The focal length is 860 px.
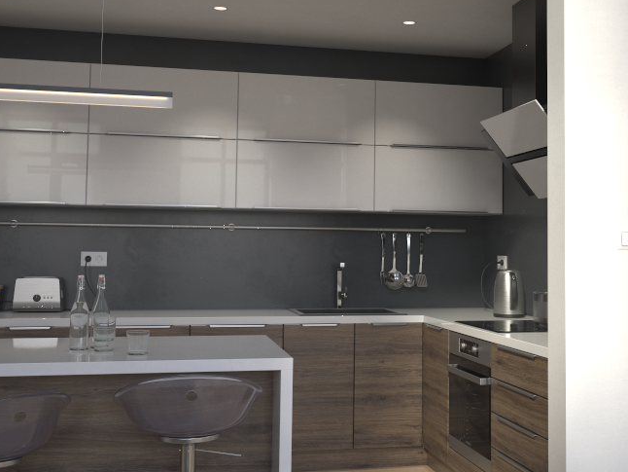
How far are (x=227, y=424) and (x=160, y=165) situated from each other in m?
2.48

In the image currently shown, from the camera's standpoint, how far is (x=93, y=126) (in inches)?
193

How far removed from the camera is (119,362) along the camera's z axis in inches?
113

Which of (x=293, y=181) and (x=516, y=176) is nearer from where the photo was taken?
(x=516, y=176)

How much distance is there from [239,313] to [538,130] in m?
1.99

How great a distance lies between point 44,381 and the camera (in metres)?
3.03

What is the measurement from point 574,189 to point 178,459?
68.1 inches

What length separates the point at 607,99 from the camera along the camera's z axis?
125 inches

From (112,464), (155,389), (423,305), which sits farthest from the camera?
(423,305)

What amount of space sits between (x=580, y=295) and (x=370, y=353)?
1.89 meters

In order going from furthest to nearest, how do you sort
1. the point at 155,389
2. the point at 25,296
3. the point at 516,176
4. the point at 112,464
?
the point at 25,296 > the point at 516,176 > the point at 112,464 > the point at 155,389

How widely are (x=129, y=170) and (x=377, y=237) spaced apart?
5.22 ft

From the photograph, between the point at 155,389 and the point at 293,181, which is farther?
the point at 293,181

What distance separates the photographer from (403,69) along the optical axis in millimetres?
5537

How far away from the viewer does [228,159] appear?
5023mm

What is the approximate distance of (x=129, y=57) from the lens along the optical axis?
207 inches

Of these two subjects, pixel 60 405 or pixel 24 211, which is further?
pixel 24 211

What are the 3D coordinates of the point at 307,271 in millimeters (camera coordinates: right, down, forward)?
(-37, 217, 5418)

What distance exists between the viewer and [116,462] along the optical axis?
307 centimetres

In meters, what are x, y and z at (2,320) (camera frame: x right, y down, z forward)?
(-1.58, 0.43, 4.54)

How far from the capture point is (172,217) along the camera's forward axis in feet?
17.3

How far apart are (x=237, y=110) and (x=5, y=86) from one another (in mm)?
1973

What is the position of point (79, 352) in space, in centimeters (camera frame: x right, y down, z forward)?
(-82, 40, 311)
